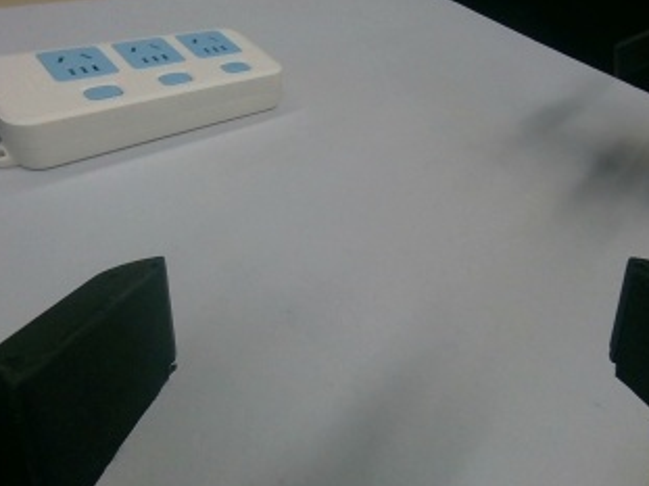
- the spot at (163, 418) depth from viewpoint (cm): 17
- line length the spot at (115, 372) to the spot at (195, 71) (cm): 25
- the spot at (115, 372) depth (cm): 7
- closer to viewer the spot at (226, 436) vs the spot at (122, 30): spot at (226, 436)
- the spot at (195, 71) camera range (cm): 29
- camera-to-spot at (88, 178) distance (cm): 25
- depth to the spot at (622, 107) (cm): 45
